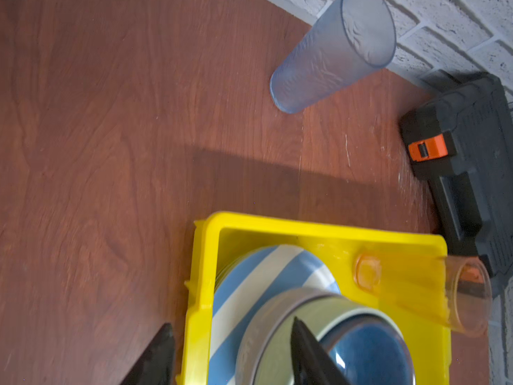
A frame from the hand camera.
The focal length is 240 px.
In the camera view, which side of the bluish tumbler, right or left, faces toward the gripper?
left
After exchanging the two side halves of this picture, would the left half contain the bluish tumbler?
yes
